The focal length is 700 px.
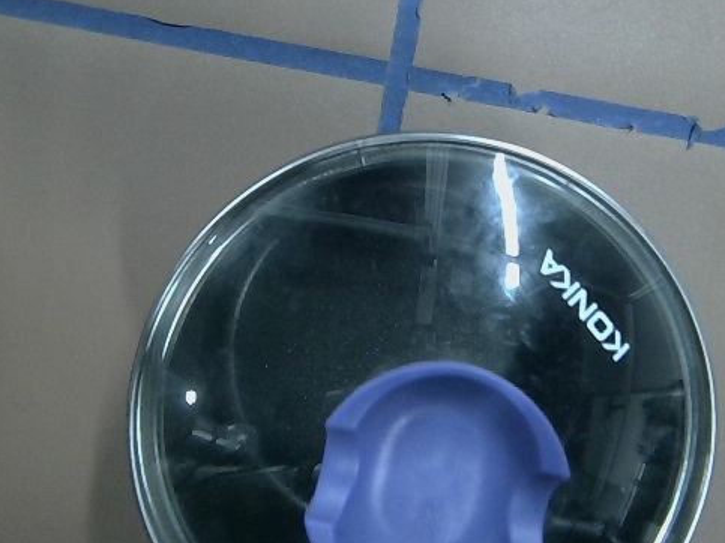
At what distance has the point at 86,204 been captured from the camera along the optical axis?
296 mm

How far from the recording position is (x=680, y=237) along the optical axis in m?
0.29

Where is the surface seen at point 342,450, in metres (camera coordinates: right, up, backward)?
(-0.005, -0.042, -0.165)

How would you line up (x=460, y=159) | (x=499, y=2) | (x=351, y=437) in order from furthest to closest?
(x=499, y=2) > (x=460, y=159) > (x=351, y=437)

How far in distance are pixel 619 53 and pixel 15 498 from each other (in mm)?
321

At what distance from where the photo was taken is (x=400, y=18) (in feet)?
0.94

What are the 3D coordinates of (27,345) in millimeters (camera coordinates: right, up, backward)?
(-143, -32, -302)

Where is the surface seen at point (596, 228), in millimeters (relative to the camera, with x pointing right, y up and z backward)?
(73, 13, -217)

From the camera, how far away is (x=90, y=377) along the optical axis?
0.992 feet

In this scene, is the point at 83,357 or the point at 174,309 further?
the point at 83,357

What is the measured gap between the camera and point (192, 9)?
0.29 meters

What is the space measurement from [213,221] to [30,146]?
13.0cm

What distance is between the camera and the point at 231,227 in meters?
0.22

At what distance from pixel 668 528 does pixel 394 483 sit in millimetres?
107

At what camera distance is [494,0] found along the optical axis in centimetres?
28.7

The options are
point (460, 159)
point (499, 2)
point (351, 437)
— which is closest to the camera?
point (351, 437)

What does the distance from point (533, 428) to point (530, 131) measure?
6.44 inches

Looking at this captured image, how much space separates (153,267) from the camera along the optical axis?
0.977 feet

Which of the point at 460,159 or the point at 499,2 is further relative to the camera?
the point at 499,2

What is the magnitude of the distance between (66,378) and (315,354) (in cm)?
13.2

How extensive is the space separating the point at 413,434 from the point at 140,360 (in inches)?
3.64

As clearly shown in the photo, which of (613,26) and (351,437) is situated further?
(613,26)

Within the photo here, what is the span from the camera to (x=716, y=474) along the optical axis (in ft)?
1.00
